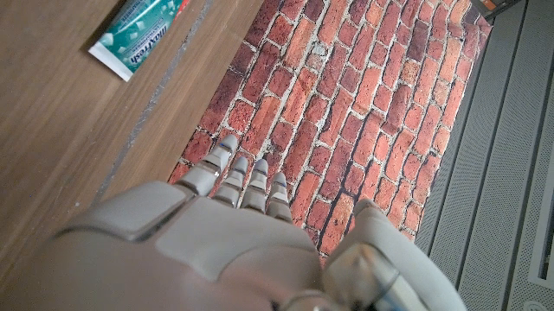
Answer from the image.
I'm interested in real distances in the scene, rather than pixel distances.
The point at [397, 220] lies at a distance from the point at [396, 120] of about 0.326 m.
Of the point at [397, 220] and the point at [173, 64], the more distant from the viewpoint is the point at [397, 220].
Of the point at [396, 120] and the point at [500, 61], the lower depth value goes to the point at [396, 120].
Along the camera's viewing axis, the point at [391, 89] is 0.686 m out.
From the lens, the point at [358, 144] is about 0.648 m away.
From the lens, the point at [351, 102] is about 0.649 m away.
